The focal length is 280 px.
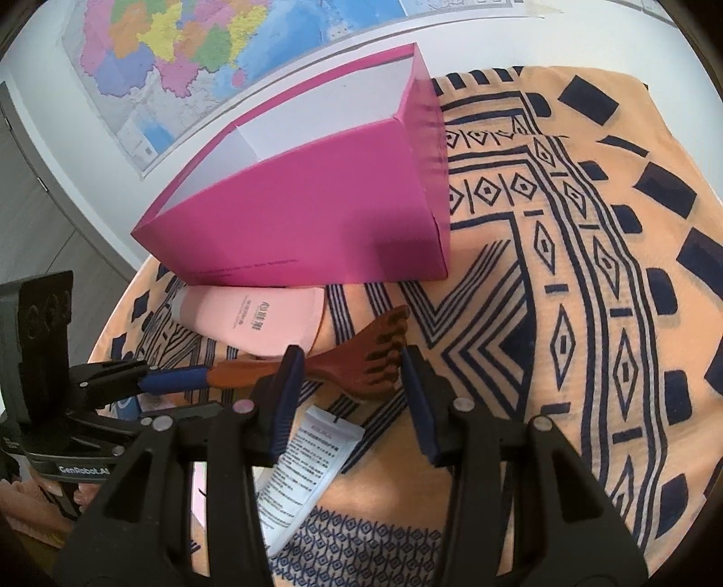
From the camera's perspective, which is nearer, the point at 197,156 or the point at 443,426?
the point at 443,426

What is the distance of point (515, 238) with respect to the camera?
15.7cm

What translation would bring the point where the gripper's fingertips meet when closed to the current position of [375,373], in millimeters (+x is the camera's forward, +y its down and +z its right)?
(-15, 2, 9)

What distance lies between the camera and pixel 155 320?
11.64 inches

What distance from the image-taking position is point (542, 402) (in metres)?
0.096

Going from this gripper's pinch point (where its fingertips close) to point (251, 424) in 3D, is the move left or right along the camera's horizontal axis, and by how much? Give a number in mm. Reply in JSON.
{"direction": "left", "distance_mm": 30}

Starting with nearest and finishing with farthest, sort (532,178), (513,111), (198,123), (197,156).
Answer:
(532,178) < (513,111) < (197,156) < (198,123)

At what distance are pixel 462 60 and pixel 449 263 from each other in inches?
10.89

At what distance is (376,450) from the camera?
0.118 m

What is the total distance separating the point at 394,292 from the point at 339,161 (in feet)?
0.300

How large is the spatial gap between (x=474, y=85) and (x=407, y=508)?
14.63 inches

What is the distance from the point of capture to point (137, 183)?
2.078 feet

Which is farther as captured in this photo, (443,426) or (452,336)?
(452,336)

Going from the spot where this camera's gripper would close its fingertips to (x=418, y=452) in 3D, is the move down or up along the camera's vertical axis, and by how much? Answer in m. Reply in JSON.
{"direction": "down", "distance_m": 0.042}

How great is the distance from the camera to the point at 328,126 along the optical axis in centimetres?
32.8

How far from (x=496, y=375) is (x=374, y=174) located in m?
0.109

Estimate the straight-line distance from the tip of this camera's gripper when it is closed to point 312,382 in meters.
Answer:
0.044

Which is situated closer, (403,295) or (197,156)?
(403,295)

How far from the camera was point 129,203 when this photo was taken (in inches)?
29.28

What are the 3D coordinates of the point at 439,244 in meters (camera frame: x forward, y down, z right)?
(0.142, -0.021, 0.047)

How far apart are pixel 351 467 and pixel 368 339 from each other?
0.217 feet

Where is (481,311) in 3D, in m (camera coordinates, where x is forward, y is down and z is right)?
(0.140, 0.015, 0.071)

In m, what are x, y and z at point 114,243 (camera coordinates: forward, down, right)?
(1.033, -0.206, -1.210)

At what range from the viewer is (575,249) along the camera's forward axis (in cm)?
13.0

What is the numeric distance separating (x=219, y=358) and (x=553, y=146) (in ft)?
1.166

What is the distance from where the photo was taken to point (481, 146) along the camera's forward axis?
23.4 centimetres

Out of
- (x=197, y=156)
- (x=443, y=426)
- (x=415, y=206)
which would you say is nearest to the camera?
(x=443, y=426)
